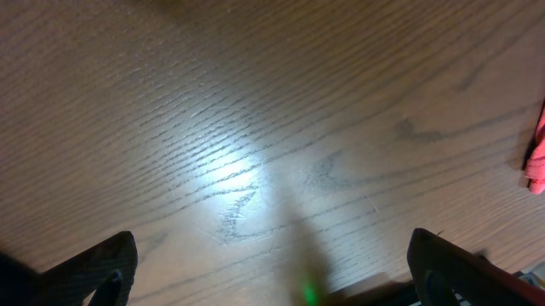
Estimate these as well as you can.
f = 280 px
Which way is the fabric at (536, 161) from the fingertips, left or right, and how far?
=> Right by 23.2 centimetres
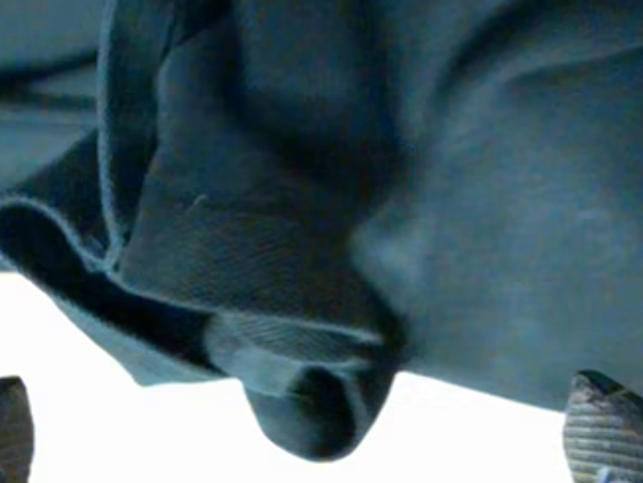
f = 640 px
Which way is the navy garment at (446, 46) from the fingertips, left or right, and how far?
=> Right by 3.6 centimetres
